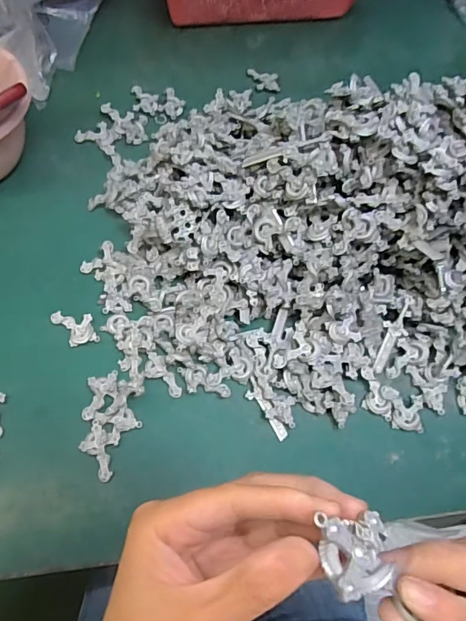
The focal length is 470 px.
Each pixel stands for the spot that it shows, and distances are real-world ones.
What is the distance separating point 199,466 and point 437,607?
0.857ft

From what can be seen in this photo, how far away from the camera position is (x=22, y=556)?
0.345 metres

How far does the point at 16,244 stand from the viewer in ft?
1.565

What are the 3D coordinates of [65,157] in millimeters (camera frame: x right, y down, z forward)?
(-196, -174, 540)

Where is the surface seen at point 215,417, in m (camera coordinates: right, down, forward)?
(-0.017, 0.099, 0.422)

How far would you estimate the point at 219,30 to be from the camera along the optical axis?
2.256 feet

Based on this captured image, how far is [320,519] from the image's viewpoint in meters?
0.170

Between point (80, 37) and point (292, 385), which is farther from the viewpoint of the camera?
point (80, 37)

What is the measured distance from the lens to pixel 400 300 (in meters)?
0.483

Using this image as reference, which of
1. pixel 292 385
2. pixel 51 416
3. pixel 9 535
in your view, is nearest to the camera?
pixel 9 535

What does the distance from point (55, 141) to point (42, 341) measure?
0.255 metres

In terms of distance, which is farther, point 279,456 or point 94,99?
point 94,99

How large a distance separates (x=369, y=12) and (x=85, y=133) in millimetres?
460

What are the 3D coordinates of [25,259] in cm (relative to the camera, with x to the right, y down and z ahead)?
(-21.6, -5.2, 47.1)

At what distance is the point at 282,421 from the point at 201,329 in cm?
11.1

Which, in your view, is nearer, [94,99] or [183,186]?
[183,186]

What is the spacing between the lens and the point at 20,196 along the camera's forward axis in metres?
0.509

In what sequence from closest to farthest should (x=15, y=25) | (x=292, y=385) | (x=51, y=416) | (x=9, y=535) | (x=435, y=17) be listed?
(x=9, y=535)
(x=51, y=416)
(x=292, y=385)
(x=15, y=25)
(x=435, y=17)

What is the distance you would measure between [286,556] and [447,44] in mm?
784

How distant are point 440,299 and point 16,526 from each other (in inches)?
16.87

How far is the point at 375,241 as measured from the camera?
0.464 m

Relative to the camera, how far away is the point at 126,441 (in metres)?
0.399

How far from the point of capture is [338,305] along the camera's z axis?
1.478ft
